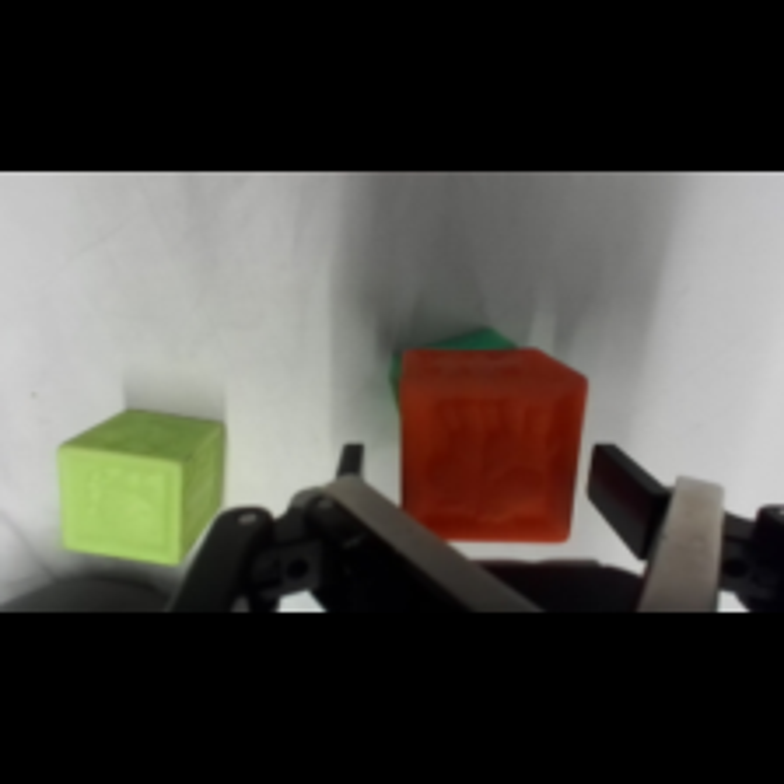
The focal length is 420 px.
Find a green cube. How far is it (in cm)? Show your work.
Pixel: (141, 484)
Endpoints: (130, 559), (149, 414)
Apparent size = sqrt((149 - 130)^2 + (559 - 414)^2) = 146 px
Real size ≈ 7.2 cm
Depth = focal length * real size / apparent size = 420 * 7.2 / 146 = 20.7 cm
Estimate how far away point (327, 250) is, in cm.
20.9
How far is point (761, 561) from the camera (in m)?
0.099
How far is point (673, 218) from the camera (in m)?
0.203
